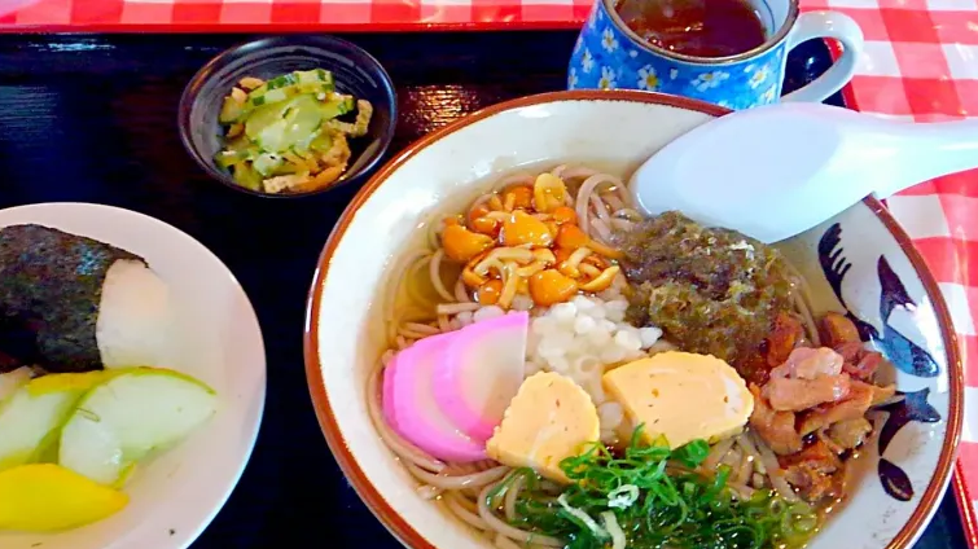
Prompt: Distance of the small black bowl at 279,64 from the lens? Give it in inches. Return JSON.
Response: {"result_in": 16.8}

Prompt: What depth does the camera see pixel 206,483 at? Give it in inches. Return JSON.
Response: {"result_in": 12.8}

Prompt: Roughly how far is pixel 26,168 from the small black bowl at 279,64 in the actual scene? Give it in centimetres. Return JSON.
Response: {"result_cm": 10.9}

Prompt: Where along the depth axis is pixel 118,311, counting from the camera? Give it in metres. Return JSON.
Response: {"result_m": 0.342}

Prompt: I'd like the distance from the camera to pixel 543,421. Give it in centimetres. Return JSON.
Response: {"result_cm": 30.5}

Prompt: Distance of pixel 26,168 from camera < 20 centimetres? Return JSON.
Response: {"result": false}

